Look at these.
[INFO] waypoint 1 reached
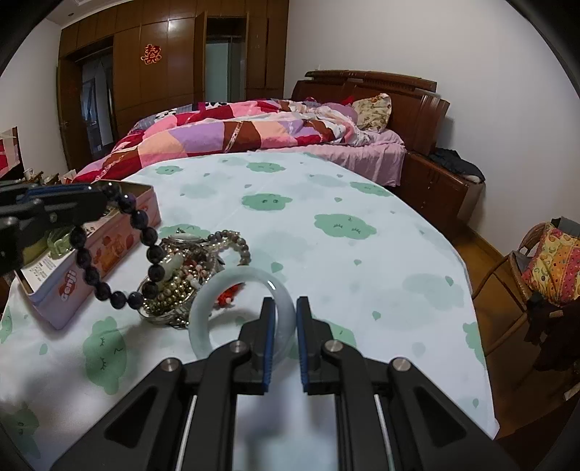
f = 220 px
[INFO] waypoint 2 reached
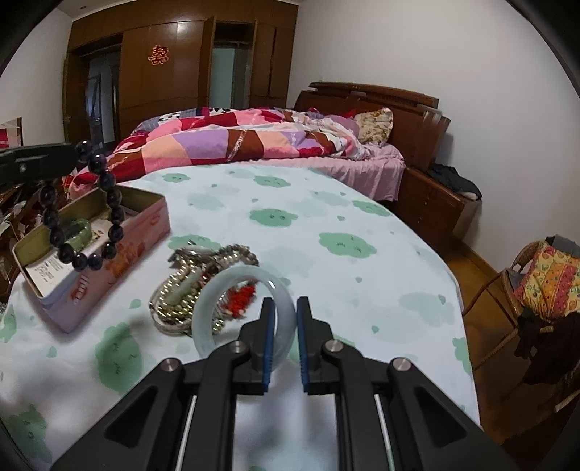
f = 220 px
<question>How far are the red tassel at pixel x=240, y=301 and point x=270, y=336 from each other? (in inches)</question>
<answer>3.9 inches or so.</answer>
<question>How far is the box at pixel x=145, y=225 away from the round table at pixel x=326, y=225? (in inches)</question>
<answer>That's roughly 9.0 inches.</answer>
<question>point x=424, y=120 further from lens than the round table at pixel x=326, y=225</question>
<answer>yes</answer>
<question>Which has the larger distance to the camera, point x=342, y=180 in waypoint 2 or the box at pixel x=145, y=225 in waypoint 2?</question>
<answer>It's point x=342, y=180 in waypoint 2.</answer>
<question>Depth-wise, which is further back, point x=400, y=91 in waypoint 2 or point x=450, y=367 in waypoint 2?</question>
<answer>Point x=400, y=91 in waypoint 2, by depth.</answer>
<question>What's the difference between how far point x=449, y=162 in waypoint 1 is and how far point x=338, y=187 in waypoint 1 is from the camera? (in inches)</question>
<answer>Roughly 30.6 inches farther from the camera.</answer>
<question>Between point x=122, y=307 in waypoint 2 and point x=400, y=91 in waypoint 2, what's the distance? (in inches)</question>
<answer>I get 83.5 inches.</answer>
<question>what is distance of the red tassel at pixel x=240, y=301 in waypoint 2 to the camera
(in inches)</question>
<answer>7.2 inches, roughly.</answer>
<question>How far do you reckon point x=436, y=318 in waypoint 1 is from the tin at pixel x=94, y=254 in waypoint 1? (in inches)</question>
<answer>The distance is about 12.3 inches.</answer>
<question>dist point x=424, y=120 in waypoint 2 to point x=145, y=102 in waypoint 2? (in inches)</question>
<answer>About 129.3 inches, straight-line.</answer>
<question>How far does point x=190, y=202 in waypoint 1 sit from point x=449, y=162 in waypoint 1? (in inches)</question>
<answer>Around 61.9 inches.</answer>
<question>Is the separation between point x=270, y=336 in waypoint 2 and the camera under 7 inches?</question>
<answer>yes</answer>
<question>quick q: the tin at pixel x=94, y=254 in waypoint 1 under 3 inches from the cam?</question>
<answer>no</answer>
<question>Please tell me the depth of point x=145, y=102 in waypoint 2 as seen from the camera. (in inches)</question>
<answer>Approximately 84.7 inches.</answer>
